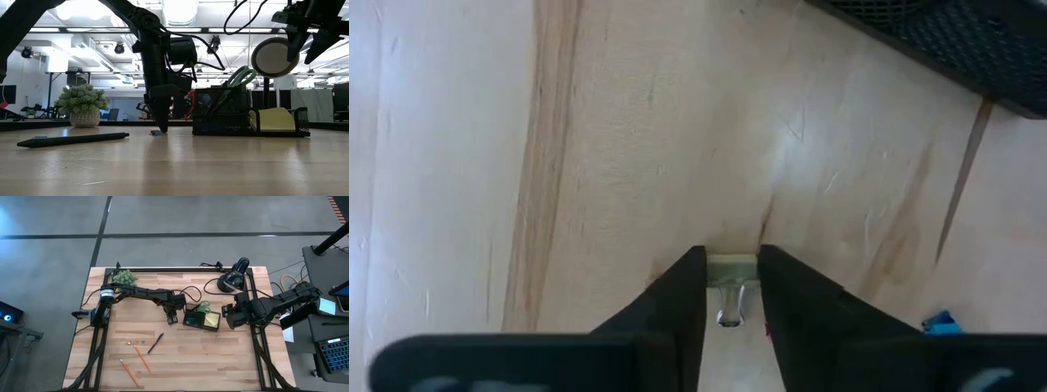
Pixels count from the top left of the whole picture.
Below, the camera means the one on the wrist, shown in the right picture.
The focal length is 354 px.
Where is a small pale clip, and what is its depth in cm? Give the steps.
Position in the image: (732, 264)
Opposite edges: (733, 254), (733, 327)
Size in the image = 327 - 254 = 73 px
Real size ~ 2.3 cm
Depth = focal length * real size / size in the image = 354 * 2.3 / 73 = 11.2 cm
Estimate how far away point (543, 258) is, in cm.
10.8
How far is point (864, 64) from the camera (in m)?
0.095
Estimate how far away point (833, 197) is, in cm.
10.2
